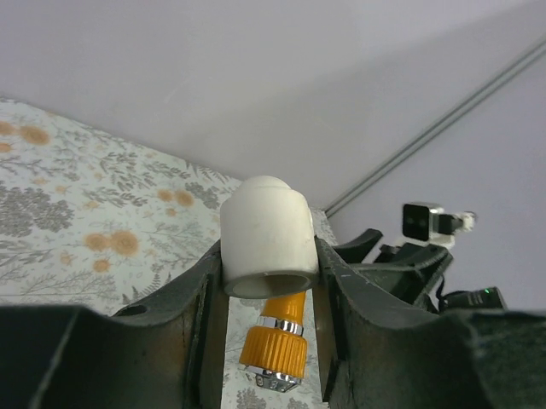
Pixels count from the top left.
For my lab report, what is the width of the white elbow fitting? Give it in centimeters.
3.5
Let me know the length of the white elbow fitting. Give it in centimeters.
5.0
